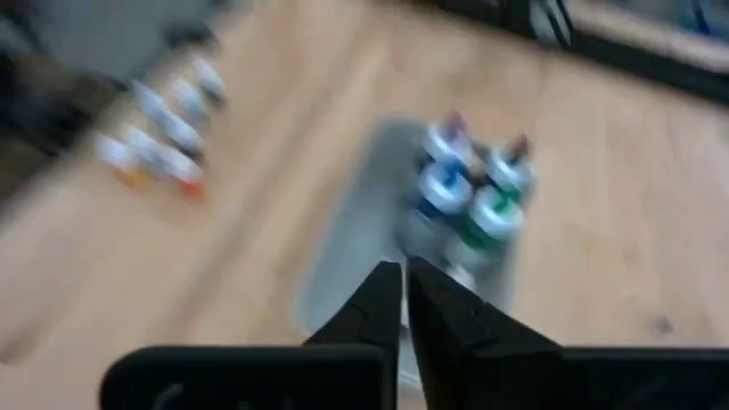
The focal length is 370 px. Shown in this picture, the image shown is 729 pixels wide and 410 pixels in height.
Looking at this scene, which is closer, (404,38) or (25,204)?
(25,204)

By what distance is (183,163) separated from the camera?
30.6 cm

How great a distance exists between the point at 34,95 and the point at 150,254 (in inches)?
6.38

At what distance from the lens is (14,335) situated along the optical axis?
0.831ft

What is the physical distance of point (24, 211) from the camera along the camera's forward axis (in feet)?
0.99

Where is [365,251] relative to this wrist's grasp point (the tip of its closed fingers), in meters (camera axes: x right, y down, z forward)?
(-0.012, 0.020, 0.215)

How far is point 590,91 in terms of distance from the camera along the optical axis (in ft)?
1.63

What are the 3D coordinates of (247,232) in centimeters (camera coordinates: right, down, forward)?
(-10.3, 2.3, 31.9)

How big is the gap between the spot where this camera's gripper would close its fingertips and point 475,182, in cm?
18.5

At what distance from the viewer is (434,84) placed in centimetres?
46.0

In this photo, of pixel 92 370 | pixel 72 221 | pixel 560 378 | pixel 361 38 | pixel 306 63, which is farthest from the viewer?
pixel 361 38

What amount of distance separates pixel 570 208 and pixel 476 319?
37.1 centimetres

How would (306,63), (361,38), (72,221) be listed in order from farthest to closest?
(361,38) → (306,63) → (72,221)

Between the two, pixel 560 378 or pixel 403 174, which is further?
pixel 403 174

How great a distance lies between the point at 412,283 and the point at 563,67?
0.55 metres

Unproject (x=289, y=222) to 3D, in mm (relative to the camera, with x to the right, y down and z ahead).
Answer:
(-68, 14, 330)

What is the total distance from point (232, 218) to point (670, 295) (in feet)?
1.35

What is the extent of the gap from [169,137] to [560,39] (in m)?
0.54

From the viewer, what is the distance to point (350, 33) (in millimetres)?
492

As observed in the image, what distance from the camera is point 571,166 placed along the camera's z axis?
0.42 meters

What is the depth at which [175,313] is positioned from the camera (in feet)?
0.90

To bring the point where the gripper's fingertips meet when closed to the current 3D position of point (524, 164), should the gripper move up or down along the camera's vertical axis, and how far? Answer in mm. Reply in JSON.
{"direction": "up", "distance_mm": 49}

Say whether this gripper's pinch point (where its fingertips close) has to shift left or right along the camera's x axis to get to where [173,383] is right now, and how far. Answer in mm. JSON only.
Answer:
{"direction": "left", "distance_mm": 29}

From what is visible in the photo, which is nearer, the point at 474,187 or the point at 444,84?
the point at 474,187

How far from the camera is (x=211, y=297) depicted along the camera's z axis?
28.6 cm

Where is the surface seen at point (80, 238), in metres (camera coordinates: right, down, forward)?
(-0.231, 0.026, 0.295)

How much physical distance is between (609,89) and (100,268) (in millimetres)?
625
